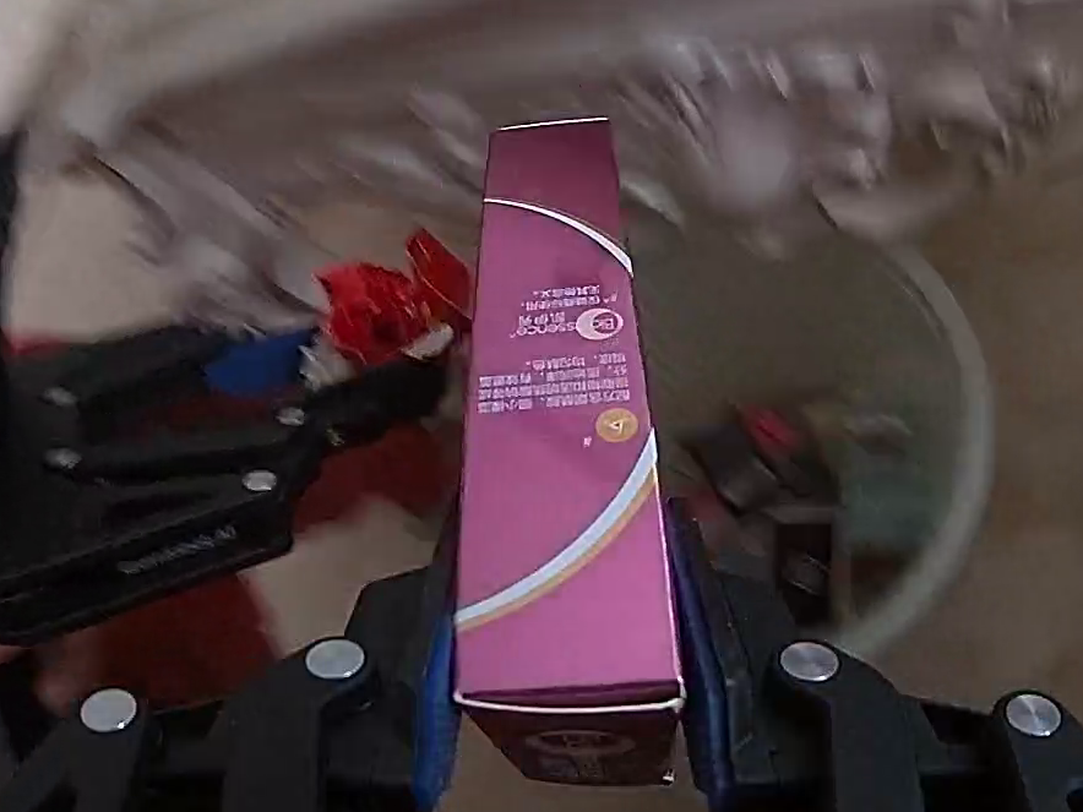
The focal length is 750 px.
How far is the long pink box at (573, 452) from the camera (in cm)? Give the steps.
Physical span ≈ 2.7 cm
Opposite edges: (463, 452), (657, 452)
Apparent span = 657 - 463 = 194 px
Distance from the camera = focal length * physical span / apparent span = 750 * 2.7 / 194 = 10.4 cm
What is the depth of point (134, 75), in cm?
24.1
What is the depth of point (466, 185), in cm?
31.5
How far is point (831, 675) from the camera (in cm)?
7.1
